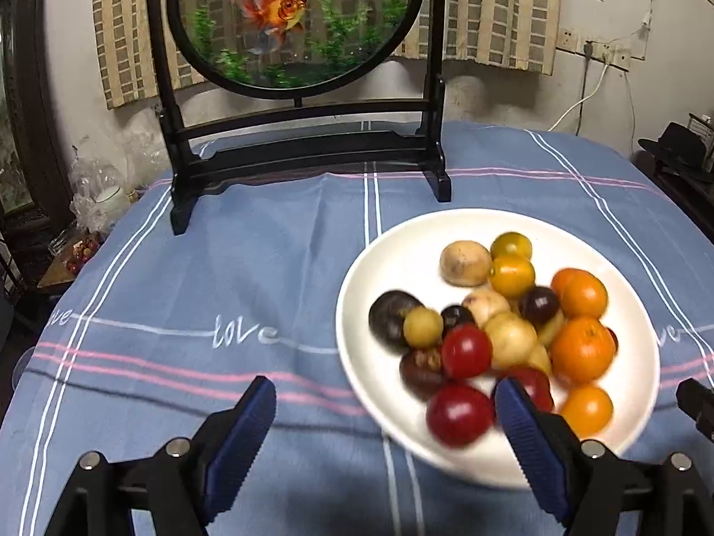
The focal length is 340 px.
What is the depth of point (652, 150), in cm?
87.0
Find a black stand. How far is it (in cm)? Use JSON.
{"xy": [195, 176], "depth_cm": 39.8}
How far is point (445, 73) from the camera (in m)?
0.888
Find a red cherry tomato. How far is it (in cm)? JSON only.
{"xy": [465, 351], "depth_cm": 18.5}
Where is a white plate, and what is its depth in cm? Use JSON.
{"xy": [404, 258], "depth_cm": 29.3}
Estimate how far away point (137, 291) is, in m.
0.285
